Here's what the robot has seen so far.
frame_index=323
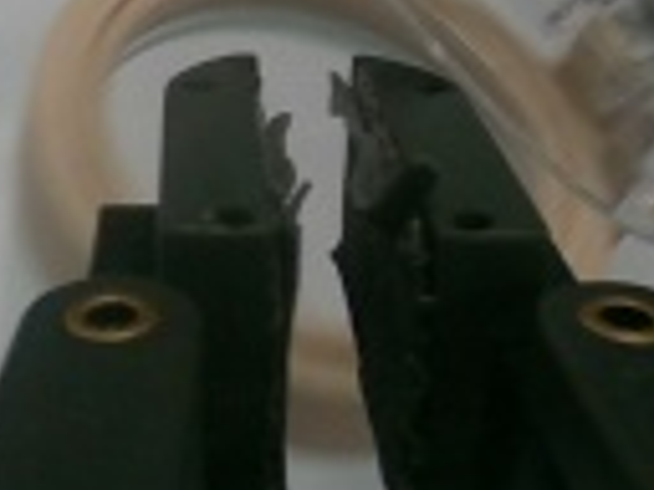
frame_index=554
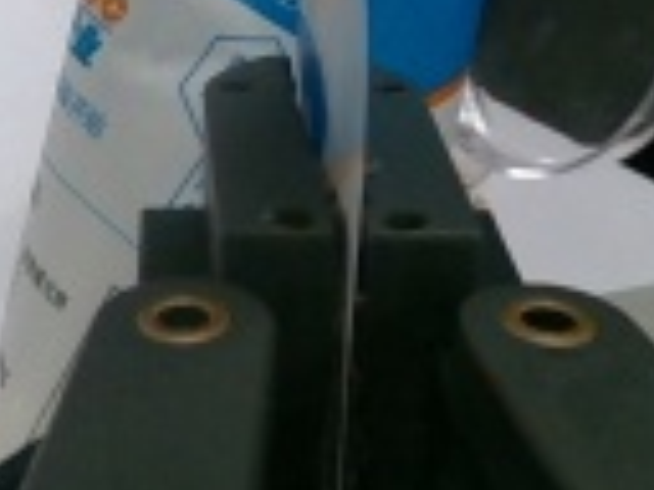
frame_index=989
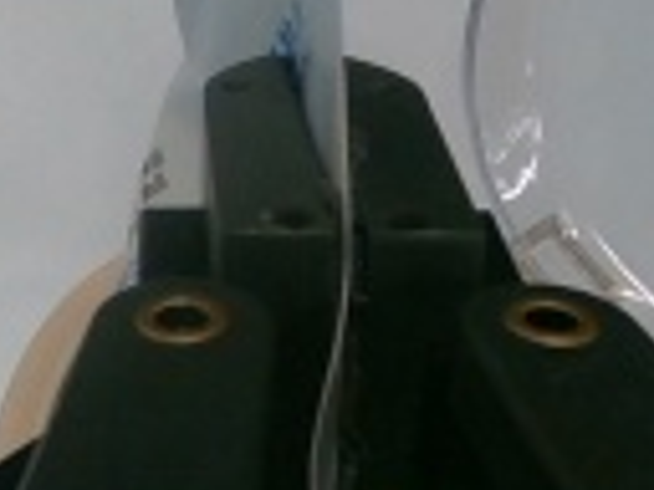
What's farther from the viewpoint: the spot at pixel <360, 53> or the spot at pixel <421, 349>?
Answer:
spot at pixel <360, 53>
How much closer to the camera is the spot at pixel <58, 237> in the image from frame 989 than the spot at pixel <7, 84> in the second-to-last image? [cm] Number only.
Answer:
18
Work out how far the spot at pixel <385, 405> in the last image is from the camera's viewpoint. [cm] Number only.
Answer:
9
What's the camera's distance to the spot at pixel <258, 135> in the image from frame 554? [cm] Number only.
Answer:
10
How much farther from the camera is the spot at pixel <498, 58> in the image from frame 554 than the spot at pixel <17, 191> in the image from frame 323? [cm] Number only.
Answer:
7
